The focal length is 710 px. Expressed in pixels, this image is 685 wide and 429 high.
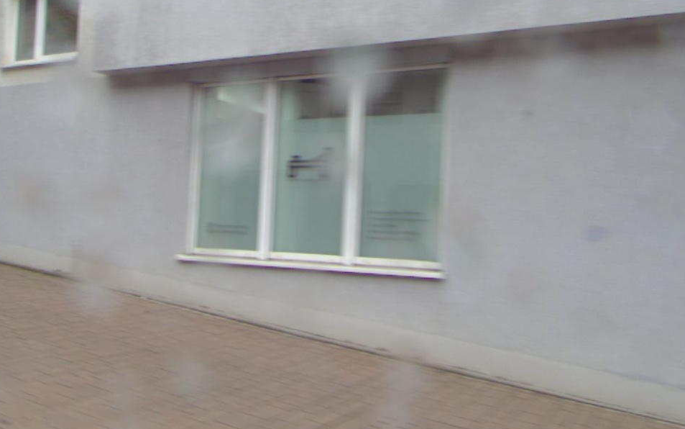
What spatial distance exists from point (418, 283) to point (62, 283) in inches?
197

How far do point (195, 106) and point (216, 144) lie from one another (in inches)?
21.9

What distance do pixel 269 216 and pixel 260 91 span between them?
274cm

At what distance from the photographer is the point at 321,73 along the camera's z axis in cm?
820

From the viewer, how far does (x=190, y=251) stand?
352 inches

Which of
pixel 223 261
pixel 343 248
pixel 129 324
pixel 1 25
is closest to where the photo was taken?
pixel 129 324

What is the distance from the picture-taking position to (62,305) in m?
7.80

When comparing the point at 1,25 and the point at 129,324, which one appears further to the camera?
the point at 1,25

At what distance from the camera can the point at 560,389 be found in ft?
22.4

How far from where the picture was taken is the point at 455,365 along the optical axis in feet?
23.8

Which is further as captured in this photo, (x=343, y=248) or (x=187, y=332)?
(x=343, y=248)

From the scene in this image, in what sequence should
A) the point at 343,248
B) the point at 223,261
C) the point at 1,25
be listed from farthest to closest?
the point at 1,25, the point at 223,261, the point at 343,248

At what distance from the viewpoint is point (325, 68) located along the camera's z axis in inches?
320

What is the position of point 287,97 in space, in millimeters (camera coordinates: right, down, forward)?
(-664, -1361, 8598)

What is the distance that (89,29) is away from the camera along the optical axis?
9.77 metres

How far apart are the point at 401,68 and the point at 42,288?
16.8 feet

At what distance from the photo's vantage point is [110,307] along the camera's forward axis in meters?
8.04

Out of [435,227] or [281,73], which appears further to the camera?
[281,73]

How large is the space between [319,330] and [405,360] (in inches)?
42.4

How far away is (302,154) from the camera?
8.38m

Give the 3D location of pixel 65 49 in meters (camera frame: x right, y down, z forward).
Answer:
(-4.71, -2.70, 11.74)

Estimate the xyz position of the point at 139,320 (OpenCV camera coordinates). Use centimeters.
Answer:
(-222, 111, 757)

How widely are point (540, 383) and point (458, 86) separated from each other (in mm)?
2951
